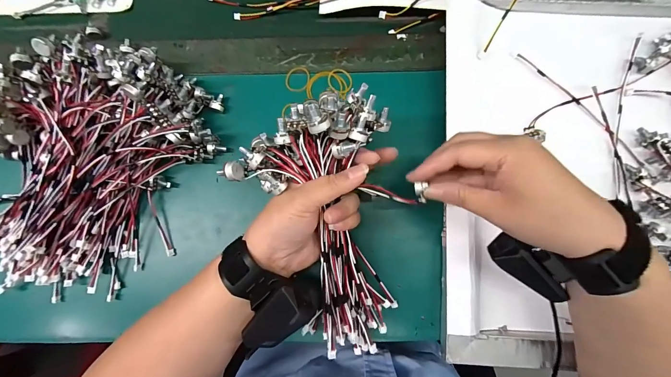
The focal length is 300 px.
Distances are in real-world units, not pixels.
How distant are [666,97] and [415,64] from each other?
27.8cm

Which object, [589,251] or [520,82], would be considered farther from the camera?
[520,82]

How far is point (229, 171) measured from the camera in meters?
0.24

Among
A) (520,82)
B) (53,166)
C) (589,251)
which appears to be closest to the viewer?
(589,251)

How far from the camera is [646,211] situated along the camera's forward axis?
0.32 m

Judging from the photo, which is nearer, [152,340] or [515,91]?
[152,340]

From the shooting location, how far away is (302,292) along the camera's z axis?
236mm

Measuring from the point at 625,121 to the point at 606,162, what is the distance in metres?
0.05

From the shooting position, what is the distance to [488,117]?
32.3cm

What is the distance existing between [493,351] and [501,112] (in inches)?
9.72

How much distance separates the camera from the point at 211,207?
13.42 inches

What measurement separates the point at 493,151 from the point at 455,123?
11.0 centimetres

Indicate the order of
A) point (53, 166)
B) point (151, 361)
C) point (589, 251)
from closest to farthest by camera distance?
point (589, 251)
point (151, 361)
point (53, 166)

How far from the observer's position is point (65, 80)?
0.27 m

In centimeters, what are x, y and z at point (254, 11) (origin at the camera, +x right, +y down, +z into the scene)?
(-10.3, -22.6, 38.0)

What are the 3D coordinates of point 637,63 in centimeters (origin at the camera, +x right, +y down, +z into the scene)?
(33.6, -13.9, 33.2)

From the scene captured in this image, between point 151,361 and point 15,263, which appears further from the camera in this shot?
point 15,263

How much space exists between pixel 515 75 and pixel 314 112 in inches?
10.04

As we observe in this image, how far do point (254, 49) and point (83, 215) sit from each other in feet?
0.85

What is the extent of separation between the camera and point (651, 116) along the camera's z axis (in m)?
0.33

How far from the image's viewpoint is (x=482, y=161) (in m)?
0.22

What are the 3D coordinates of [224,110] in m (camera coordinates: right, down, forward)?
(-0.132, -0.093, 0.354)

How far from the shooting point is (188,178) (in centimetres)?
34.9
